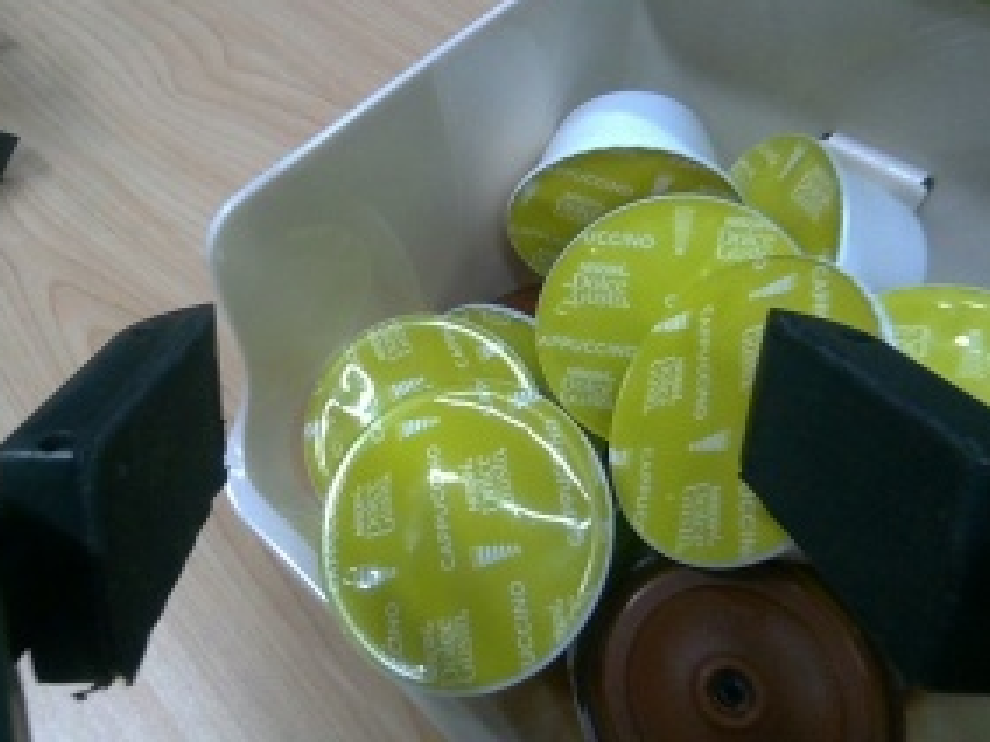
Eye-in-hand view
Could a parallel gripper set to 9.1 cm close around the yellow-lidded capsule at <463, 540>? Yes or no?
yes
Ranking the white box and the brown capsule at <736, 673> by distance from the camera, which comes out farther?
the white box
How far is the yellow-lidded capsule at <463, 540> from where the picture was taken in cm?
~13 cm
